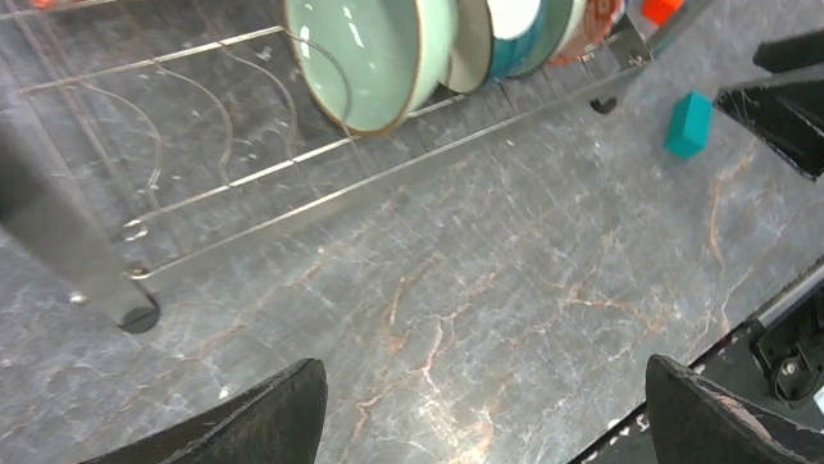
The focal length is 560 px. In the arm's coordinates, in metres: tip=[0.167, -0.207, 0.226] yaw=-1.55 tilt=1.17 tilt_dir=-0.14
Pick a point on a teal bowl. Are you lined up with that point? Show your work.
Teal bowl: pixel (370, 40)
Spot straight below the gripper: (365, 414)
Gap right in the image ≈ -0.019 m
Gap up in the image ≈ 0.211 m
Image right, in the arm's axes = (cos(yaw), sin(yaw)) = (cos(-1.55), sin(-1.55)) = (0.021, -1.000)
Image up, in the arm's axes = (-sin(yaw), cos(yaw)) = (1.000, 0.021)
Move = gap right × image right + gap up × image up = -0.019 × (0.021, -1.000) + 0.211 × (1.000, 0.021) = (0.211, 0.023) m
Goal = tip + move = (0.167, -0.207) + (0.211, 0.023) = (0.378, -0.184) m
Distance to move = √(0.211² + 0.023²) = 0.212 m
Lined up (within 0.02 m)? 0.212 ≥ 0.02, so no
